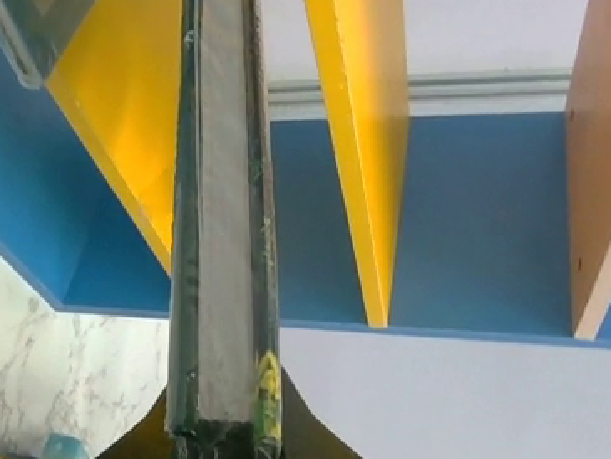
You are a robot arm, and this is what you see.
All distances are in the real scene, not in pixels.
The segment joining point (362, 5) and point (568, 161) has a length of 26 centimetres.
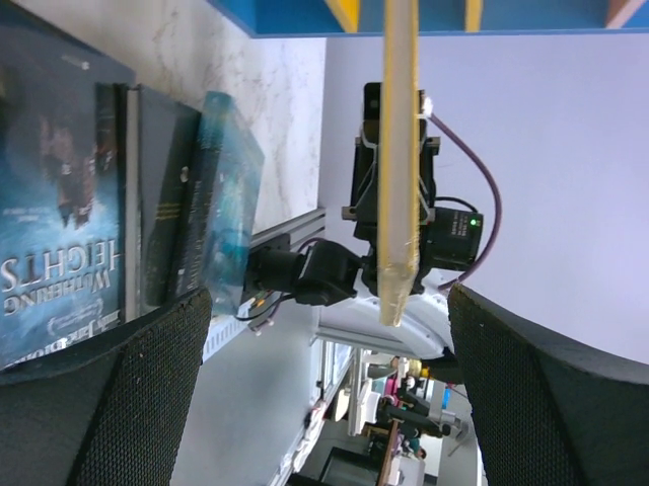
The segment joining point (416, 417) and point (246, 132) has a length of 127 centimetres.
